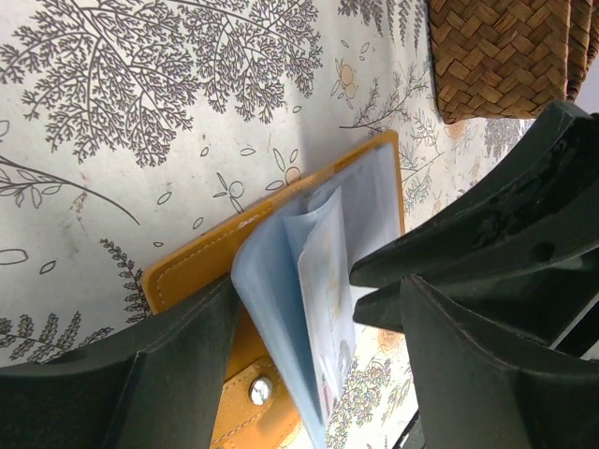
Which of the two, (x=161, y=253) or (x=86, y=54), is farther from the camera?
(x=161, y=253)

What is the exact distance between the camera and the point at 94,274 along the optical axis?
117 millimetres

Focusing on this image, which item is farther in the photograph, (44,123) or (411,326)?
(411,326)

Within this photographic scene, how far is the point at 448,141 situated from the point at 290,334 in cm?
22.3

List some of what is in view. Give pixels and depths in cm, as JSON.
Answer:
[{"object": "orange cover", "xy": [199, 263], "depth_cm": 14.2}]

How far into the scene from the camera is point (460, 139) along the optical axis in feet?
1.062

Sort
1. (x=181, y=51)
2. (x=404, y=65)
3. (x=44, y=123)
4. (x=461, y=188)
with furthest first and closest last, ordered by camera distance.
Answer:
(x=461, y=188)
(x=404, y=65)
(x=181, y=51)
(x=44, y=123)

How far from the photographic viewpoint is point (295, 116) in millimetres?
170

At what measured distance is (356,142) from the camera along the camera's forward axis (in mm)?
207

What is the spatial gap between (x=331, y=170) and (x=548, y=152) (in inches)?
3.69

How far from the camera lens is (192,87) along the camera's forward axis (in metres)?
0.132

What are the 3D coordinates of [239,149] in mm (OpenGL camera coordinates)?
(-22, 28, -150)

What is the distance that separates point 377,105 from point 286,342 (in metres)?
0.140

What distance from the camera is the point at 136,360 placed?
0.072 m

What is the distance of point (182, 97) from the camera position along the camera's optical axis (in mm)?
130

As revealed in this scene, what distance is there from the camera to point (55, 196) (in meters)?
0.107

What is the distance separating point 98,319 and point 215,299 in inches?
1.33

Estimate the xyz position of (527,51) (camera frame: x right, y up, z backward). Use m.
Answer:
(0.132, 0.100, -0.224)
